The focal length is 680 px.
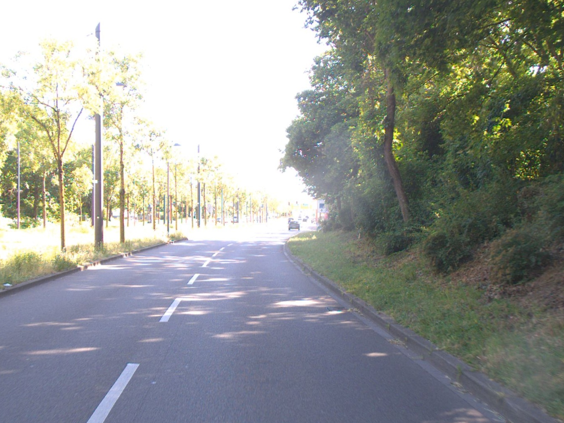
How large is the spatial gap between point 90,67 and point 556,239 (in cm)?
1513

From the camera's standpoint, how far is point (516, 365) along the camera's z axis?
6.41 metres

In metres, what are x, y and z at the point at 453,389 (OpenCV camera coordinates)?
(1.60, 1.59, 6.41)

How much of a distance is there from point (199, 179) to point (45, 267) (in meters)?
43.7

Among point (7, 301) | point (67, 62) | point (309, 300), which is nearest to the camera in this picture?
point (7, 301)

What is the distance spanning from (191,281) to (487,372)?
10.8 metres

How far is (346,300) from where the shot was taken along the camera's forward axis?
13472 mm

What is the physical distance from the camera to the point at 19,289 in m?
13.3

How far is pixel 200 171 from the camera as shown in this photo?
61.8 metres

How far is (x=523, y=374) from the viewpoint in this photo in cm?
608

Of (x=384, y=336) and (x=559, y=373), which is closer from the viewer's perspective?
(x=559, y=373)

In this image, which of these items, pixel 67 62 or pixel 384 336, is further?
pixel 67 62

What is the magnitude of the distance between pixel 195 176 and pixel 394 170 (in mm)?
42378

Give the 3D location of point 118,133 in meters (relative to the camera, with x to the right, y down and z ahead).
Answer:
(-8.02, -3.65, 32.89)

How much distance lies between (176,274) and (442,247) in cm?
795

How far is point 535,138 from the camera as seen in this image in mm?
21460

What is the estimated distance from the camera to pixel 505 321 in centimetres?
837

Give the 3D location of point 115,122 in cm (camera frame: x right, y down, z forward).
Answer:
(-751, -383, 3015)

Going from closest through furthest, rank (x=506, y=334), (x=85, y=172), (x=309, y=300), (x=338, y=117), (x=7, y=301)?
(x=506, y=334), (x=7, y=301), (x=309, y=300), (x=338, y=117), (x=85, y=172)

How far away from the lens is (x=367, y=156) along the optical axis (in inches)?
754

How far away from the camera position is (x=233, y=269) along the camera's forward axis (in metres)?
20.7

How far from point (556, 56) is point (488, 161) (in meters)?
8.15

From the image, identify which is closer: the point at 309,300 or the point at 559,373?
the point at 559,373
